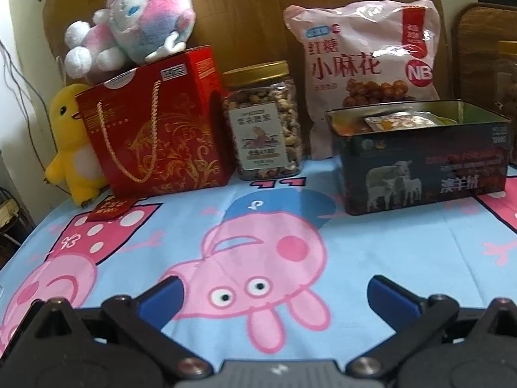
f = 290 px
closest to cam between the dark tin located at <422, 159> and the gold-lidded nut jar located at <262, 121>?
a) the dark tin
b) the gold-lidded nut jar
a)
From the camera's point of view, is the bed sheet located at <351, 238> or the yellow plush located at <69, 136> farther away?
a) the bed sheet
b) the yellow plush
b)
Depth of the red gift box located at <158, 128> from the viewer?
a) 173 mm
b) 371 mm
b)
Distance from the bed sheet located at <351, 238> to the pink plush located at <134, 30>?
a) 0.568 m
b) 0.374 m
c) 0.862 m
b)
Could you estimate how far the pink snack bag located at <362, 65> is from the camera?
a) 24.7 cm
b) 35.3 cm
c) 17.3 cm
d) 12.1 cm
b)
